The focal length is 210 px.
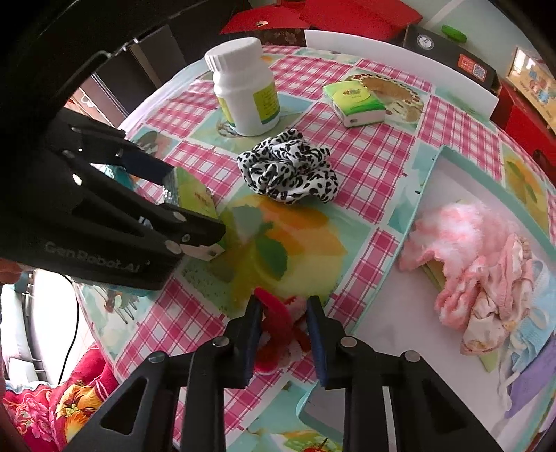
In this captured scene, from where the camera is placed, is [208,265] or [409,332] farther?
[208,265]

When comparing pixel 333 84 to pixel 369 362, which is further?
pixel 333 84

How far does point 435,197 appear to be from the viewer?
0.462ft

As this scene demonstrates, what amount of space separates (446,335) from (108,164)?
0.266 m

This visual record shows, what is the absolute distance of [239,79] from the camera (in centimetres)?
13.6

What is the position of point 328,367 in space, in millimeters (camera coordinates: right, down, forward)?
(17, 43, 66)

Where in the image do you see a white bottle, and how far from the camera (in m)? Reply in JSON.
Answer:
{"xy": [247, 87], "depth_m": 0.144}

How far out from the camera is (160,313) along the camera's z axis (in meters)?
0.155

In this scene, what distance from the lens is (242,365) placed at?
0.067 metres

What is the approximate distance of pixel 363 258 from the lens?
141 millimetres

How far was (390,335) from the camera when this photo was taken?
11.8cm

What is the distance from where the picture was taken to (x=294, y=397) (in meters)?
0.117

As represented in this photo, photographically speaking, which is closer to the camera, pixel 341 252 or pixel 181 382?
pixel 181 382

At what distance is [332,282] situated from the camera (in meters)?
0.139

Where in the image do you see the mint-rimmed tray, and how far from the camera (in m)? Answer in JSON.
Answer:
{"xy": [399, 348], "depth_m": 0.113}

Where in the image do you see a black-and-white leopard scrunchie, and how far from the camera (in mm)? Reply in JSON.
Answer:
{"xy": [288, 170], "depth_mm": 137}

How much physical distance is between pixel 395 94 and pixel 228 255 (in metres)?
0.278

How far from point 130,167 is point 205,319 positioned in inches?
4.95

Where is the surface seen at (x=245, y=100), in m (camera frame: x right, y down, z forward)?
(-0.032, -0.128, 0.155)

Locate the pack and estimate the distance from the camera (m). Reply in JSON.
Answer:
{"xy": [194, 196], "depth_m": 0.139}

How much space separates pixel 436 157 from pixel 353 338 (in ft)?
0.483
